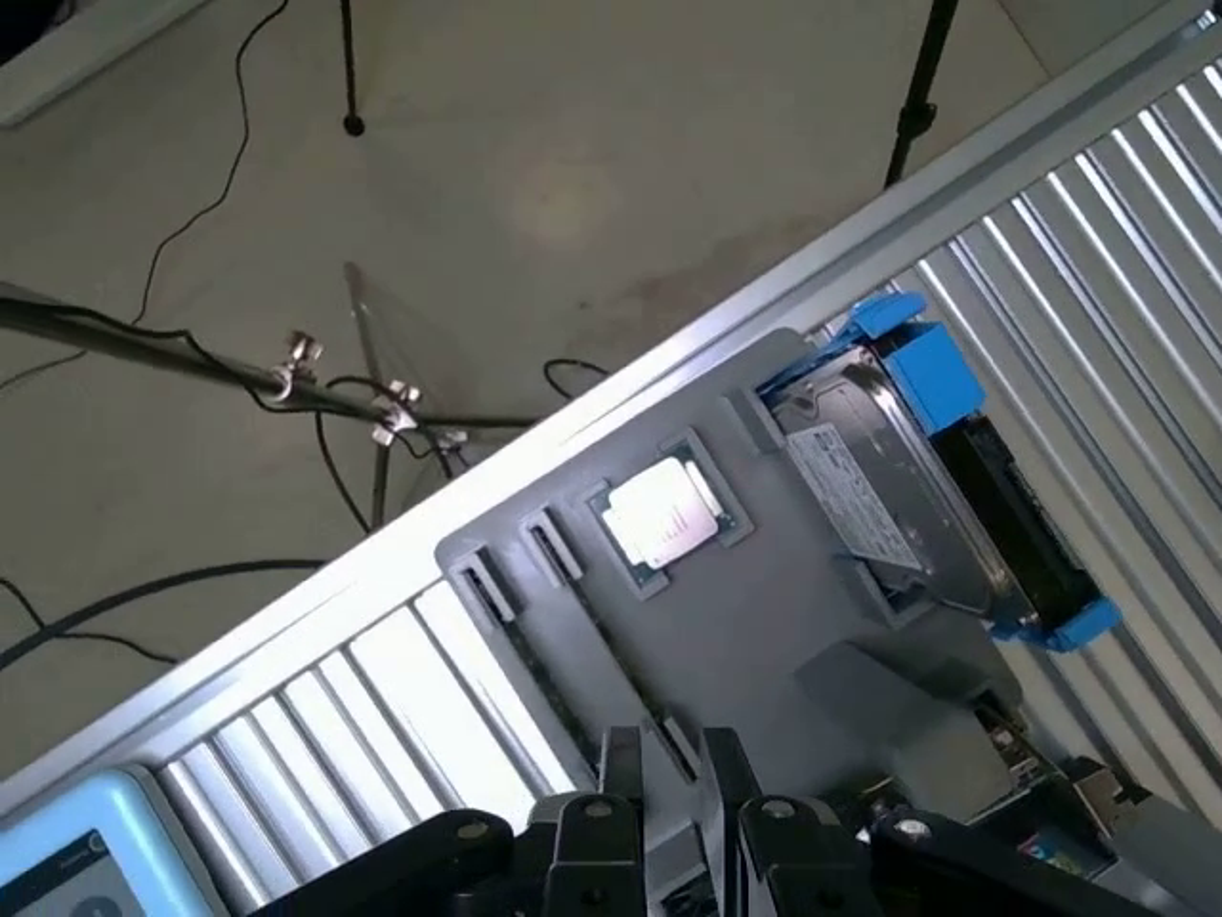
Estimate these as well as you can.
Of the thin dark strip and the blue caddy, the one sitting further away is the thin dark strip.
From the image, the width of the processor chip is estimated at 5.0 cm.
From where the picture was taken, the grey parts tray is about 36.0 cm away.
